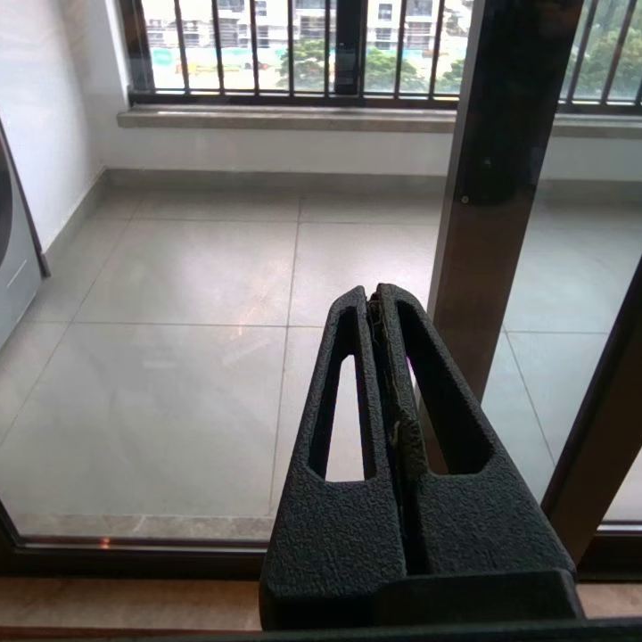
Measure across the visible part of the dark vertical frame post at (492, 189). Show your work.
Real size ≈ 8.9 cm
Edges: (448, 178), (533, 199)
Apparent size = √((533 - 448)² + (199 - 178)²) = 88 px
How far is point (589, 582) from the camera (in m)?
1.028
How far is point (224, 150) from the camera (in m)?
0.599
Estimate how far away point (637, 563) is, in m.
1.017
